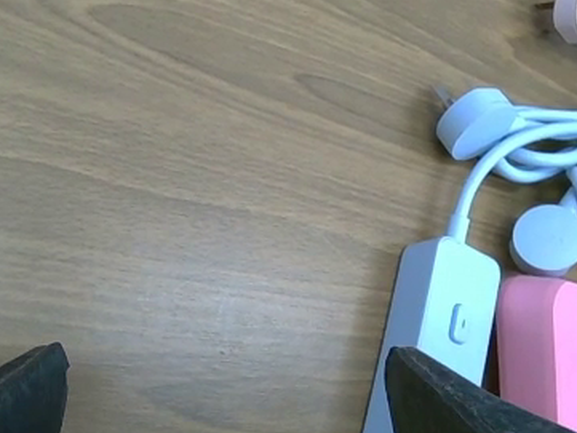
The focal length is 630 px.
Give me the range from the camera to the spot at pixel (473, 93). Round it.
Estimated at 31 centimeters.

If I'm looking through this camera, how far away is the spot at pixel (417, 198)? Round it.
It's 33 centimeters away.

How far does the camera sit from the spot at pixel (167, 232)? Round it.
Estimated at 25 centimeters.

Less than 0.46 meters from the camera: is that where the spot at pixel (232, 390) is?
Yes

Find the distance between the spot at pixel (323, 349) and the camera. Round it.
Roughly 28 centimeters from the viewpoint.

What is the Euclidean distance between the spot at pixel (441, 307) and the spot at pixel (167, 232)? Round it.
Straight line: 13 centimeters.

